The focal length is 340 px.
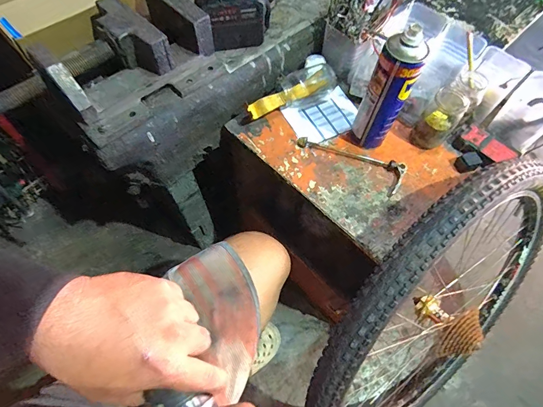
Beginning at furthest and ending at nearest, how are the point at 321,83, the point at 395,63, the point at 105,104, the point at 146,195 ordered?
1. the point at 146,195
2. the point at 321,83
3. the point at 105,104
4. the point at 395,63

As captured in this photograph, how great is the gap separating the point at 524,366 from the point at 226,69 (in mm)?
1071

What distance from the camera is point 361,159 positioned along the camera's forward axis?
618mm

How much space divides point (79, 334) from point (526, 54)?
183.2 centimetres

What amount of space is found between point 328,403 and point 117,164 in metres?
0.480

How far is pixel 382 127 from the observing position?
1.908 feet

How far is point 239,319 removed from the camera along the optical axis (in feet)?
1.608

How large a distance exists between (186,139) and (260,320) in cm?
33.6

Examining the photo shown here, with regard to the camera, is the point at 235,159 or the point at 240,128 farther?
the point at 235,159

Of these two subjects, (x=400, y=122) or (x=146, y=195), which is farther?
(x=146, y=195)

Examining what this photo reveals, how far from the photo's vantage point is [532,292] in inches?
38.96

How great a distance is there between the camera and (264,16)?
1.985ft

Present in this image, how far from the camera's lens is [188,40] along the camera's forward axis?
1.904 ft

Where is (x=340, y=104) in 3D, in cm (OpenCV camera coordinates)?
(14.0, -20.0, 67.7)

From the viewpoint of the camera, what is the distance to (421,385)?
81.1 centimetres

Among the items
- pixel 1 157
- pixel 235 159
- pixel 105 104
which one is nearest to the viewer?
pixel 105 104

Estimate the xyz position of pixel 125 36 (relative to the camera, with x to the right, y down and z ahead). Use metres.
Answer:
(-0.220, -0.252, 0.514)

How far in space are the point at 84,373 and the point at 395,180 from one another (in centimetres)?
52.2

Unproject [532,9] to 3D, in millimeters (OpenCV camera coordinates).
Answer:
(652, -485, 825)

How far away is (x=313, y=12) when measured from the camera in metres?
0.710

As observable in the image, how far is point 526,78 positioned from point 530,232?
312mm

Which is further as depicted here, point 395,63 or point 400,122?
point 400,122

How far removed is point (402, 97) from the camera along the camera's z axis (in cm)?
51.6
